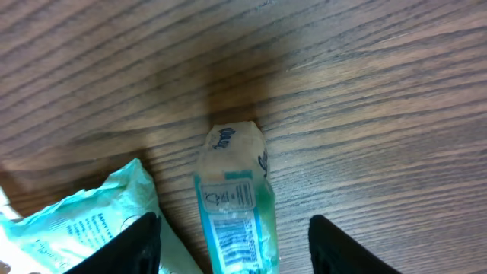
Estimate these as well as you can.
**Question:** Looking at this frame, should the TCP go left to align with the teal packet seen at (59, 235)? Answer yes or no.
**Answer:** yes

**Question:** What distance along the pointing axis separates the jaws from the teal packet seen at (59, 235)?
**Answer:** About 1.2 centimeters.

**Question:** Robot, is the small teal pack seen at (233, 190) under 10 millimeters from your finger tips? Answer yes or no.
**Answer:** no

